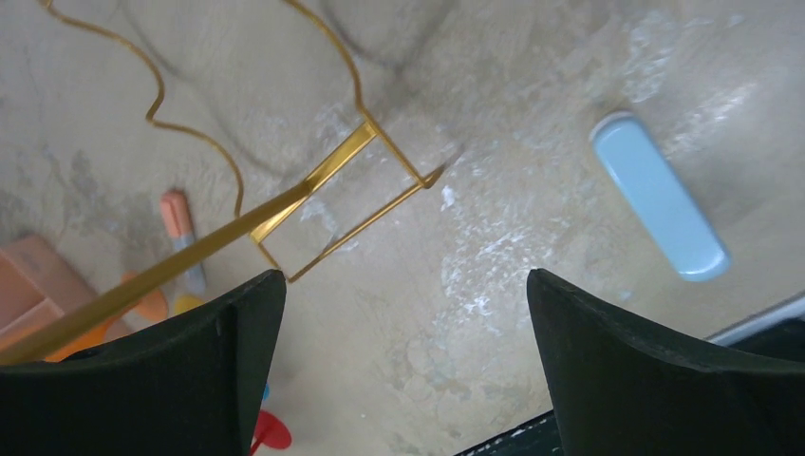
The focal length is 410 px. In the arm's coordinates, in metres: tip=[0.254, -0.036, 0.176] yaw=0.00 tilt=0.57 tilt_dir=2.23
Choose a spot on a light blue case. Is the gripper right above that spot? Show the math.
Light blue case: at (660, 195)
Going straight down, the gripper lands at: (496, 157)
Gap right in the picture ≈ 0.099 m
Gap up in the picture ≈ -0.001 m
Picture right, in the arm's axes = (cos(yaw), sin(yaw)) = (cos(0.00), sin(0.00)) = (1.000, 0.000)
Picture up, in the arm's axes = (-sin(yaw), cos(yaw)) = (0.000, 1.000)
Move = gap right × picture right + gap up × picture up = 0.099 × (1.000, 0.000) + (-0.001) × (0.000, 1.000) = (0.099, -0.001) m
Target = tip + move = (0.254, -0.036) + (0.099, -0.001) = (0.353, -0.037) m
Distance to move = √(0.099² + (-0.001)²) = 0.099 m
Lined up (within 0.02 m)? 0.099 ≥ 0.02, so no
